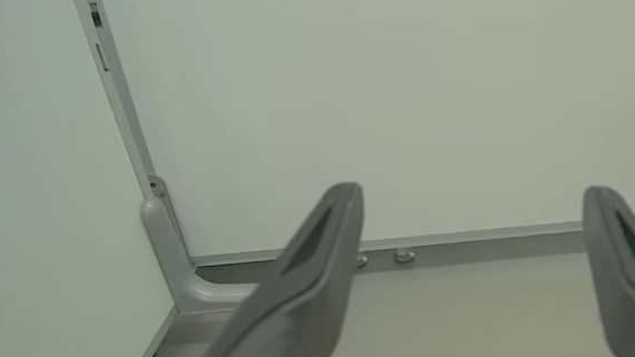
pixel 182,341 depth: 37.0 inches
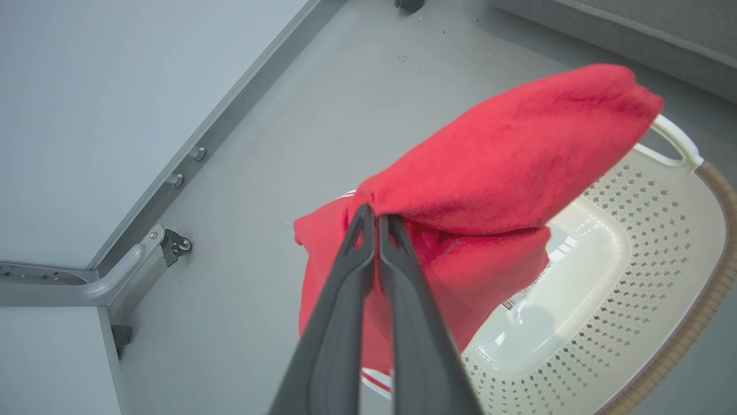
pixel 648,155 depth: 9.8 inches
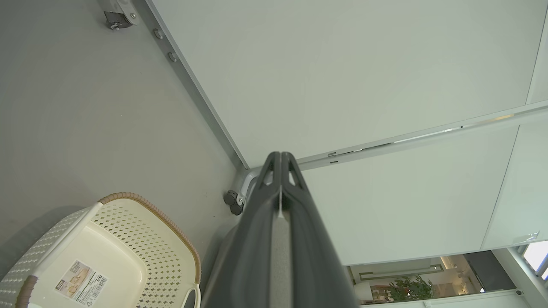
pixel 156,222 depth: 17.0 inches
